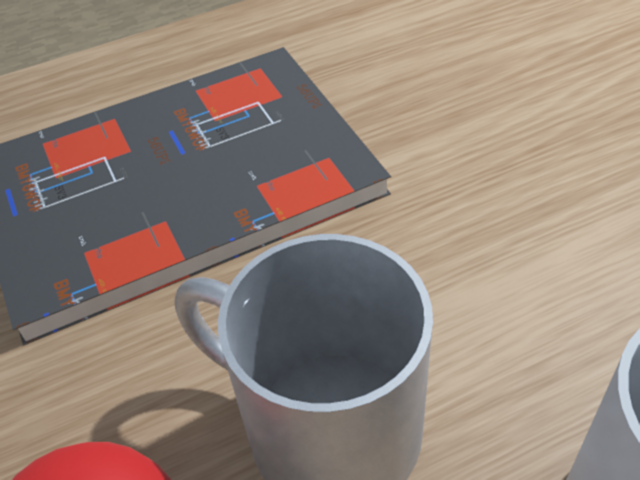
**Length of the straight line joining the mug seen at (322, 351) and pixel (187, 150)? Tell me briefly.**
That's roughly 6.5 inches.

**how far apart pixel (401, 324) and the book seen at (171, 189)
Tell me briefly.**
Close to 7.1 inches.

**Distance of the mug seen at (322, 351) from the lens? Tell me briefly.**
Estimated at 14.3 inches.

